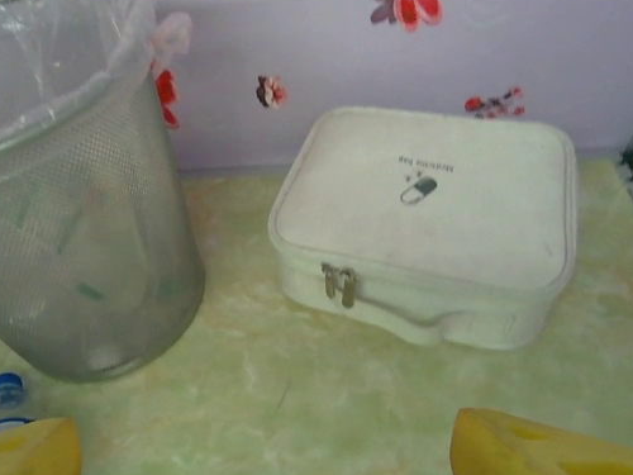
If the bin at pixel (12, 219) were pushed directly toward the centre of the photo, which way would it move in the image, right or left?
right
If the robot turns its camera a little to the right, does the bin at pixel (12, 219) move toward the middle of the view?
no
